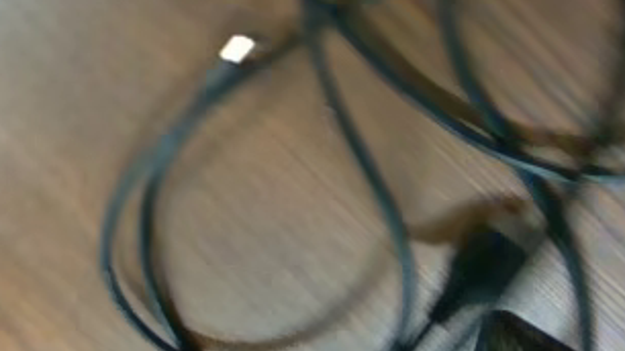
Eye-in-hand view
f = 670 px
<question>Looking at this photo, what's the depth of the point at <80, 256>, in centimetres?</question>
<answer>32.5 cm.</answer>
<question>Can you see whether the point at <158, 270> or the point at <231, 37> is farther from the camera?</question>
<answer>The point at <158, 270>.</answer>
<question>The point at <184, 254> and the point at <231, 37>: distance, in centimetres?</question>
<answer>10.6 cm.</answer>
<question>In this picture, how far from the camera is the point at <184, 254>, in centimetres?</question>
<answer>31.3 cm.</answer>
